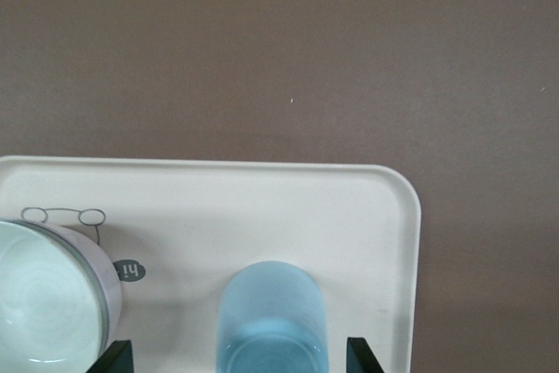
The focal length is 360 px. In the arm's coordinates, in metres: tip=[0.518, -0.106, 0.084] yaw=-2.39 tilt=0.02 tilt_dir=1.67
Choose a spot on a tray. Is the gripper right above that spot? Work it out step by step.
Tray: pixel (242, 197)
Spot straight below the gripper: (241, 345)
Gap right in the image ≈ -0.006 m
Gap up in the image ≈ 0.061 m
Image right, in the arm's axes = (cos(yaw), sin(yaw)) = (cos(-2.39), sin(-2.39)) = (-0.731, -0.683)
Image up, in the arm's axes = (-sin(yaw), cos(yaw)) = (0.683, -0.731)
Move = gap right · image right + gap up · image up = -0.006 · (-0.731, -0.683) + 0.061 · (0.683, -0.731) = (0.046, -0.040) m
Goal = tip + move = (0.518, -0.106) + (0.046, -0.040) = (0.564, -0.146) m
Distance to move = √(0.046² + (-0.040)²) = 0.061 m
Lined up (within 0.02 m)? 0.061 ≥ 0.02, so no
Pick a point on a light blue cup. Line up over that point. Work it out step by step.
Light blue cup: pixel (272, 340)
Spot straight below the gripper: (241, 345)
Gap right in the image ≈ 0.014 m
Gap up in the image ≈ 0.003 m
Image right, in the arm's axes = (cos(yaw), sin(yaw)) = (cos(-2.39), sin(-2.39)) = (-0.731, -0.683)
Image up, in the arm's axes = (-sin(yaw), cos(yaw)) = (0.683, -0.731)
Move = gap right · image right + gap up · image up = 0.014 · (-0.731, -0.683) + 0.003 · (0.683, -0.731) = (-0.008, -0.012) m
Goal = tip + move = (0.518, -0.106) + (-0.008, -0.012) = (0.510, -0.118) m
Distance to move = √((-0.008)² + (-0.012)²) = 0.014 m
Lined up before the move (within 0.02 m)? 0.014 < 0.02, so yes
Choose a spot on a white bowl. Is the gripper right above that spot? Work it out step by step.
White bowl: pixel (30, 302)
Spot straight below the gripper: (241, 345)
Gap right in the image ≈ -0.149 m
Gap up in the image ≈ -0.006 m, ignoring height (the point only appears above the landing spot because of the viewpoint)
Image right, in the arm's axes = (cos(yaw), sin(yaw)) = (cos(-2.39), sin(-2.39)) = (-0.731, -0.683)
Image up, in the arm's axes = (-sin(yaw), cos(yaw)) = (0.683, -0.731)
Move = gap right · image right + gap up · image up = -0.149 · (-0.731, -0.683) + (-0.006) · (0.683, -0.731) = (0.105, 0.106) m
Goal = tip + move = (0.518, -0.106) + (0.105, 0.106) = (0.623, 0.000) m
Distance to move = √(0.105² + 0.106²) = 0.149 m
Lined up (within 0.02 m)? 0.149 ≥ 0.02, so no
